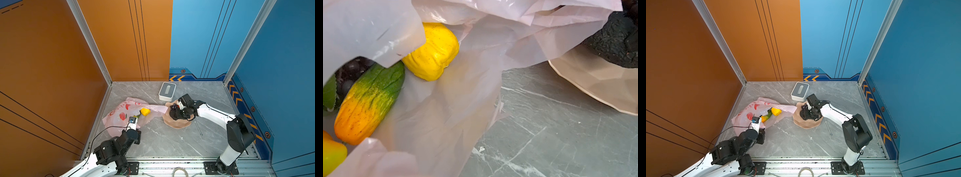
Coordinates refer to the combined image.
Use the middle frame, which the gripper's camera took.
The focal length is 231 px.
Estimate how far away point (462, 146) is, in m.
0.29
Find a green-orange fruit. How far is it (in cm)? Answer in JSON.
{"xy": [366, 107], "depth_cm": 25.7}
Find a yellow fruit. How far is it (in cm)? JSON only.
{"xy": [432, 51], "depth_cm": 28.4}
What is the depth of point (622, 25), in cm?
27.8
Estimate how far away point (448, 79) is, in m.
0.33
